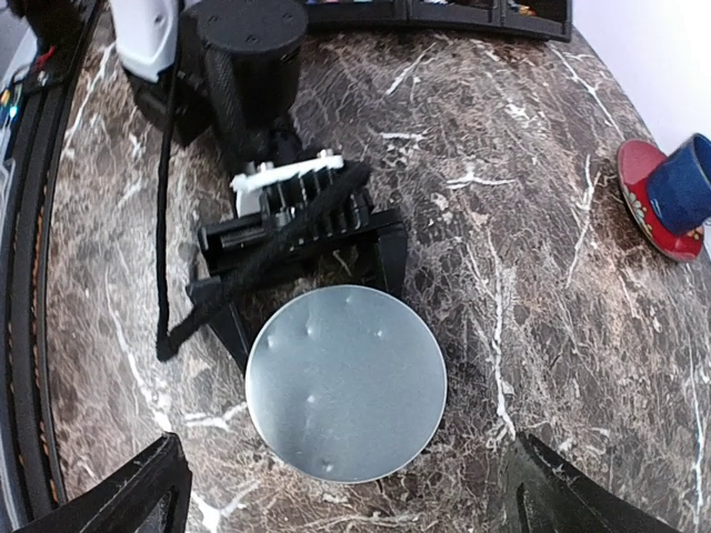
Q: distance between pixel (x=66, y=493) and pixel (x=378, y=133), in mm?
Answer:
Measured in 3D, the distance from pixel (x=66, y=493) to pixel (x=378, y=133) is 386 millimetres.
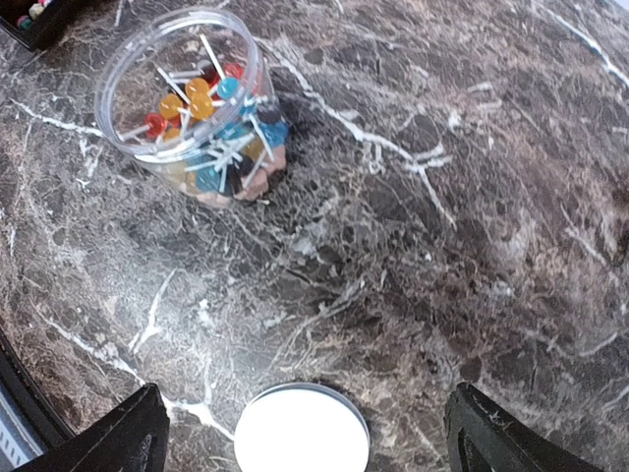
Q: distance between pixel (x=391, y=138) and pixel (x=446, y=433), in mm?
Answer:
Measured in 3D, the distance from pixel (x=391, y=138) to pixel (x=446, y=433) is 199 millimetres.
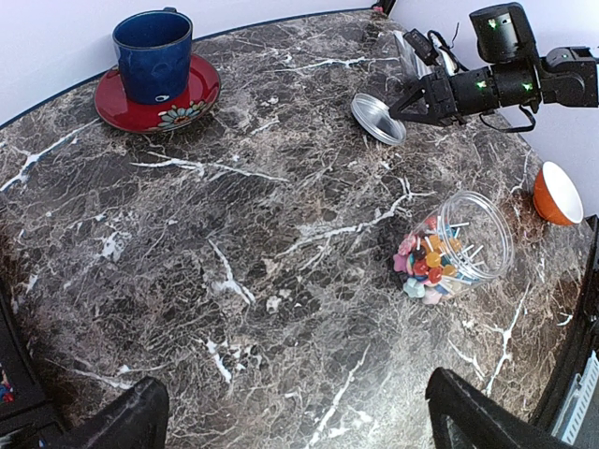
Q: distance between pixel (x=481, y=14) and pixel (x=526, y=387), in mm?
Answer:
Measured in 3D, the distance from pixel (x=481, y=14) to pixel (x=526, y=387) is 448 millimetres.
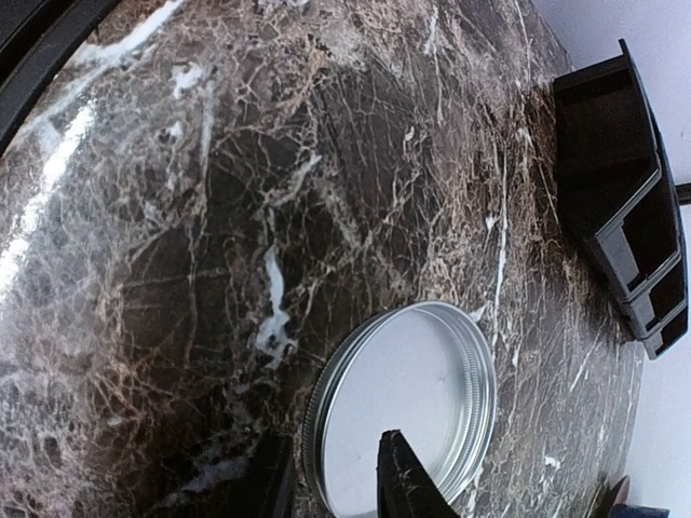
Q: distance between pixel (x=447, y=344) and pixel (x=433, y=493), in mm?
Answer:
Measured in 3D, the distance from pixel (x=447, y=344) to pixel (x=433, y=493) is 78 millimetres.
